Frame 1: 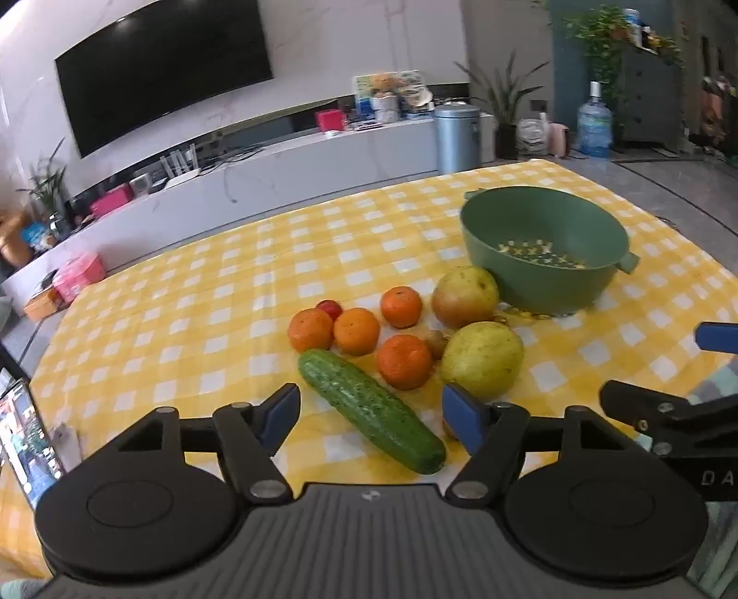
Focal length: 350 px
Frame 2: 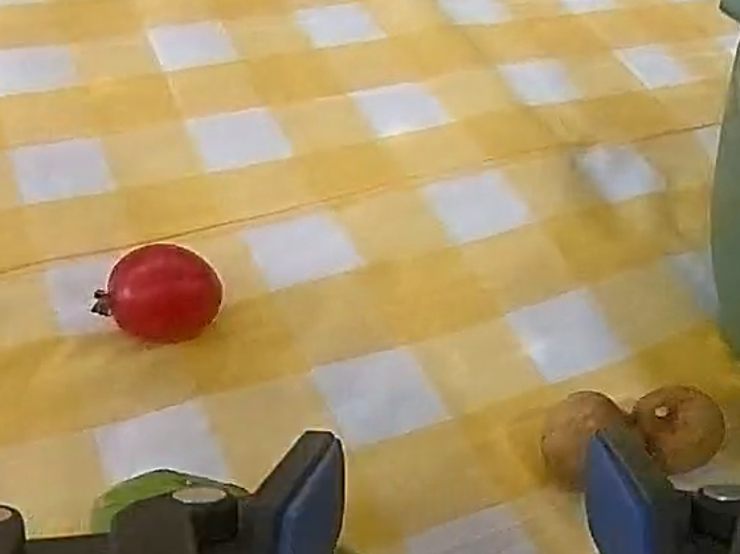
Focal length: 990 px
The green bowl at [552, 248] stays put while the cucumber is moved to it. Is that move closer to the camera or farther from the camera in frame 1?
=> farther
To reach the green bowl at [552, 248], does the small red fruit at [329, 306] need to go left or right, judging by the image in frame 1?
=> right
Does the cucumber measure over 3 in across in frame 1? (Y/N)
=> N
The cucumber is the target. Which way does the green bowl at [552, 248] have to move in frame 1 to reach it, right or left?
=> left
